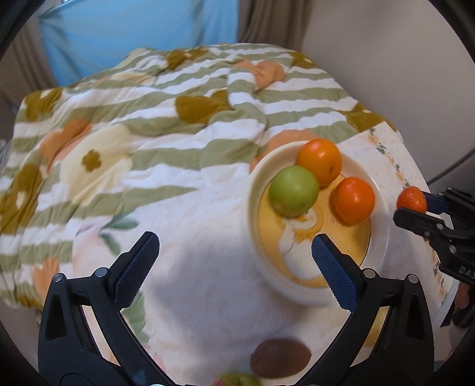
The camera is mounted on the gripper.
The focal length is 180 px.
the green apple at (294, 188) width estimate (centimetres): 5.6
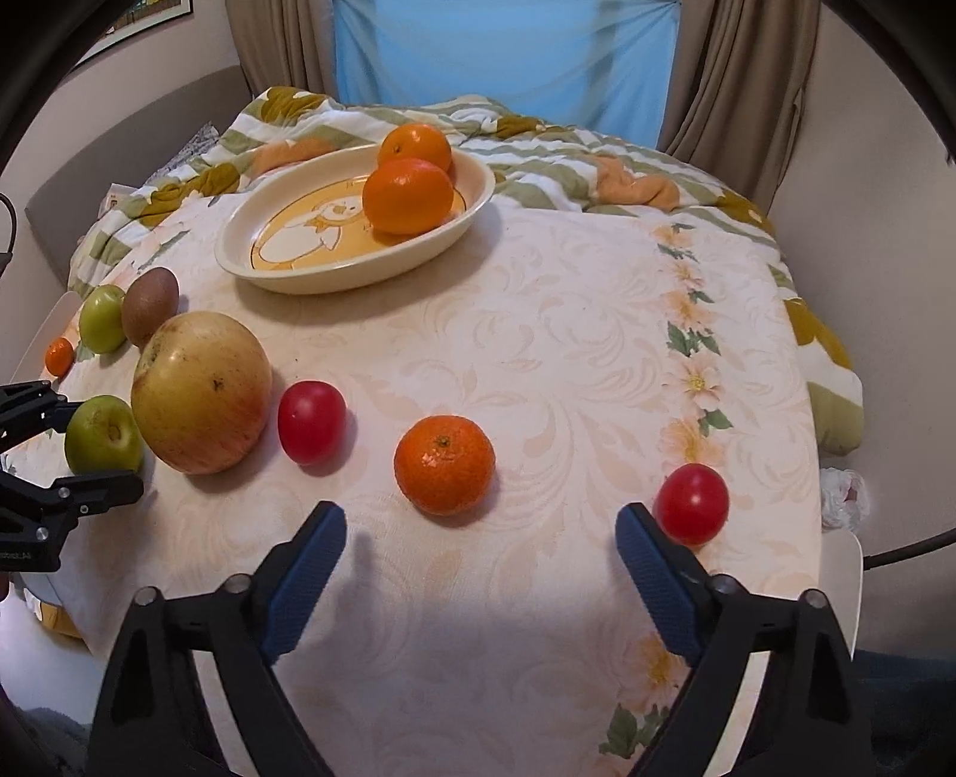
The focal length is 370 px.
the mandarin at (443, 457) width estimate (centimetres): 3.5
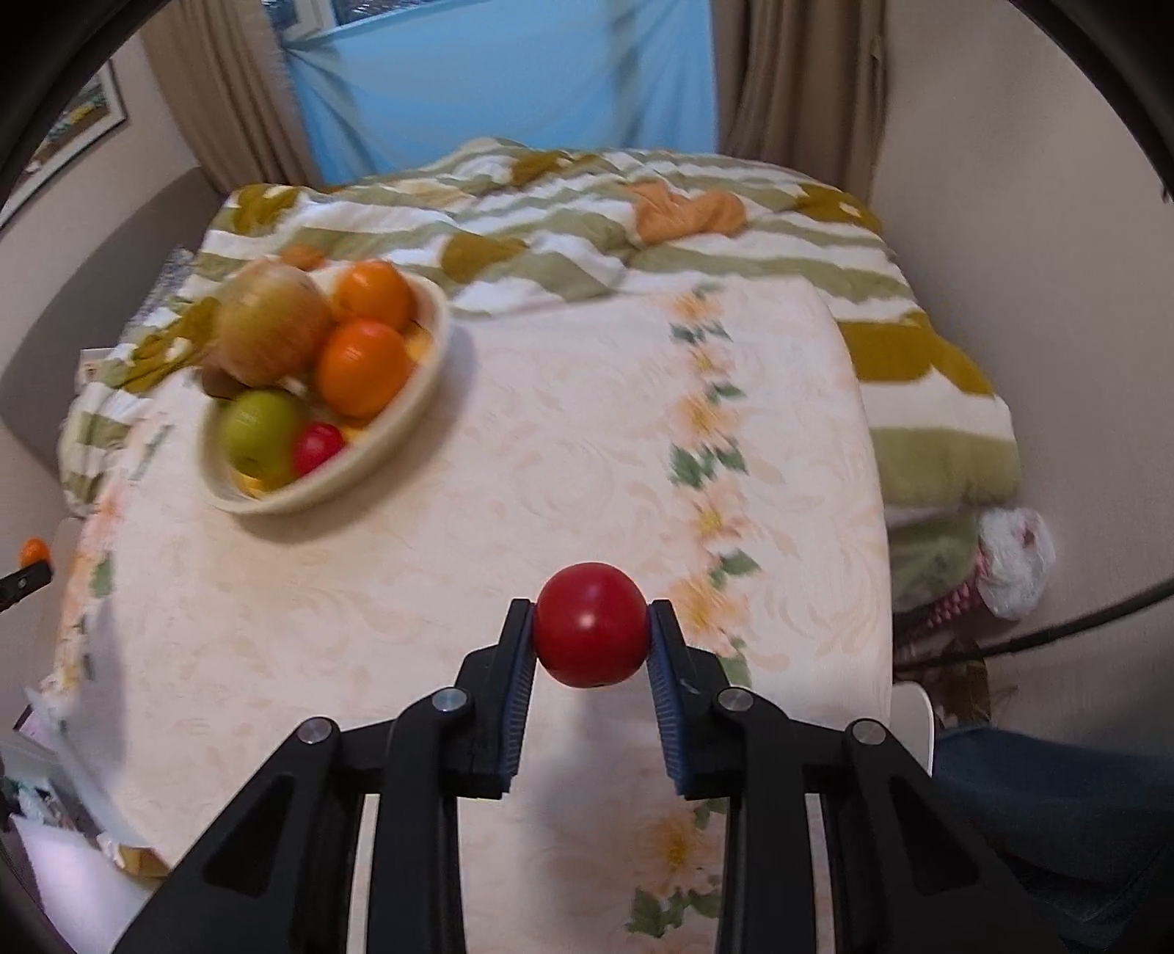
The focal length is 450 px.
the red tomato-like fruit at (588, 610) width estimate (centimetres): 2.8
